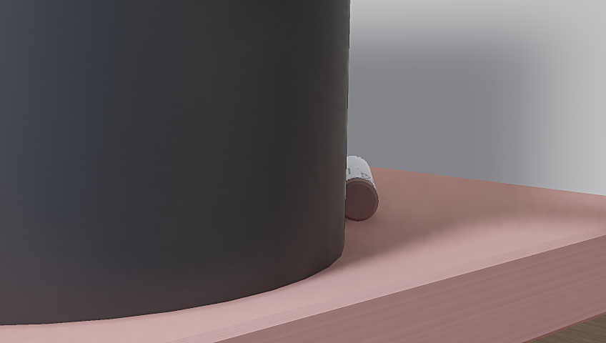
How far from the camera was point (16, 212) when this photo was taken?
0.225m

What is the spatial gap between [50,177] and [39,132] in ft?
0.033

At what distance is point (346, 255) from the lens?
0.976 feet

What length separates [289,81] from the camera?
0.254 metres

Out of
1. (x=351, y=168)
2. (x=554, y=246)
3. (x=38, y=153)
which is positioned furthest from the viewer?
(x=351, y=168)

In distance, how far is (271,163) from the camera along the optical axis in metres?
0.252

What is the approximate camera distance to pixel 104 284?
0.761ft

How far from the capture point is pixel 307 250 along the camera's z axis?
268 millimetres

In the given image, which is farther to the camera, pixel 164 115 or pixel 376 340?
pixel 376 340

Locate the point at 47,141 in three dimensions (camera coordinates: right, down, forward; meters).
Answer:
(-0.055, -0.006, 0.224)

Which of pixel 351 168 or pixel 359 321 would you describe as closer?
pixel 359 321

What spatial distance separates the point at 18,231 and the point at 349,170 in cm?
16.8

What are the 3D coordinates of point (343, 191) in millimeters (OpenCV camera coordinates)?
(11, 6, 295)

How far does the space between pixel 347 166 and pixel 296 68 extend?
0.439ft

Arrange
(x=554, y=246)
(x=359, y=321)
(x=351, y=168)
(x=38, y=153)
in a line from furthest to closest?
(x=351, y=168)
(x=554, y=246)
(x=359, y=321)
(x=38, y=153)

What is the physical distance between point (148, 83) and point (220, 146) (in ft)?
0.077

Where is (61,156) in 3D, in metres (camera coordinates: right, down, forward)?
(-0.052, -0.003, 0.225)

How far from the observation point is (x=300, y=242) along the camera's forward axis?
26.5 centimetres

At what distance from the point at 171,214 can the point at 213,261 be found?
1.6cm

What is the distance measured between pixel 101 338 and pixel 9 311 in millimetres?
24

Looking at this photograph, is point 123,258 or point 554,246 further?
point 554,246

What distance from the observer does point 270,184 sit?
25.2cm

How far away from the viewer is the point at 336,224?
28.8 cm
